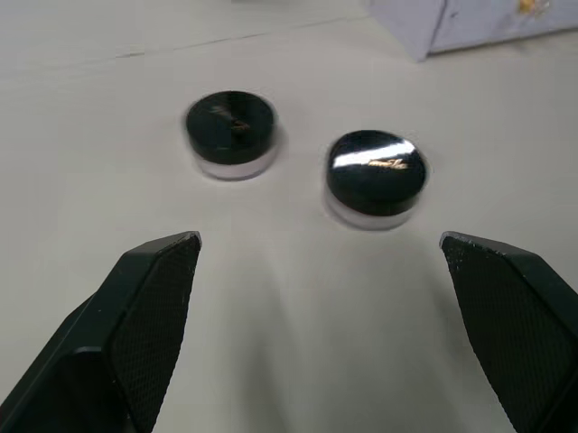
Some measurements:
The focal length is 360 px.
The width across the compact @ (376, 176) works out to 2.0 in.
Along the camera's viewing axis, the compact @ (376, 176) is 7.2 in out.
